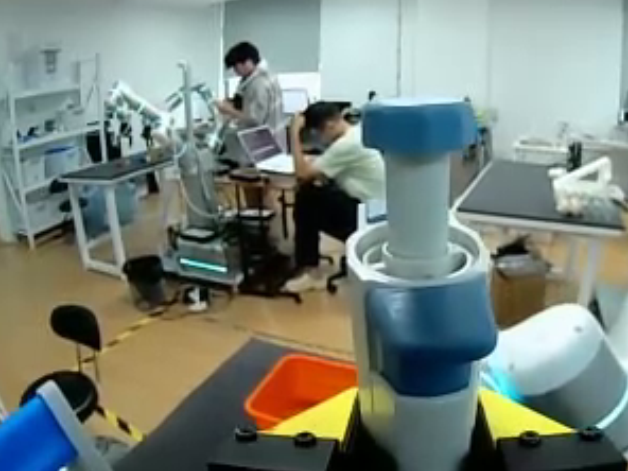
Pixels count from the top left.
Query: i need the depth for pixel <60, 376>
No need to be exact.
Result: Approx. 143 cm.
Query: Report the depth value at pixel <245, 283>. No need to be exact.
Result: Approx. 287 cm.
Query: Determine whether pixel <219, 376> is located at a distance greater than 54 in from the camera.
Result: No.
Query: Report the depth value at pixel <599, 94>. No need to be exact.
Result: Approx. 409 cm.
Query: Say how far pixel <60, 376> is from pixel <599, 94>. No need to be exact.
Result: Approx. 529 cm.
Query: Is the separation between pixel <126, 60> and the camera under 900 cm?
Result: Yes.
